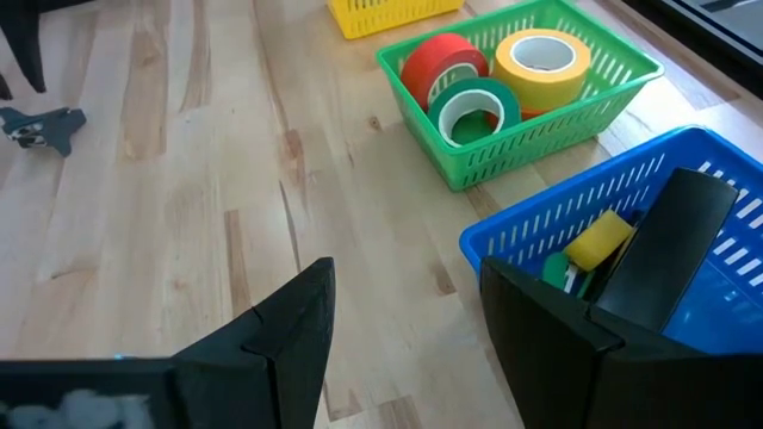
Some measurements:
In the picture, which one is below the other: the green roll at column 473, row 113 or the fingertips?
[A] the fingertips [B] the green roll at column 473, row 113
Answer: [A] the fingertips
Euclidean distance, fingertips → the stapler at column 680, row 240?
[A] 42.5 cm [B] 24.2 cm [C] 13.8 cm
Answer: [C] 13.8 cm
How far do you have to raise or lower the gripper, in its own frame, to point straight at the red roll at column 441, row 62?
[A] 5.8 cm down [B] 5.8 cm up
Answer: [B] 5.8 cm up
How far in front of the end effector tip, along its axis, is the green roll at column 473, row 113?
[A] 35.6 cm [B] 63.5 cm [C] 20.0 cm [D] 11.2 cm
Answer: [C] 20.0 cm
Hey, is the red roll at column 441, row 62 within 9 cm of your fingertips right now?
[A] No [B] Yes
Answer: [A] No
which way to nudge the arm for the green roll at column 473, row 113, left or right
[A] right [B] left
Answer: [A] right
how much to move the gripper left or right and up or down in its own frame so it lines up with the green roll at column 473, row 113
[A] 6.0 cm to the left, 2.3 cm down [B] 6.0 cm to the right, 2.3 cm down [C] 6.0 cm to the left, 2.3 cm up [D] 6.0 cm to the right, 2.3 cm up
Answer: [D] 6.0 cm to the right, 2.3 cm up
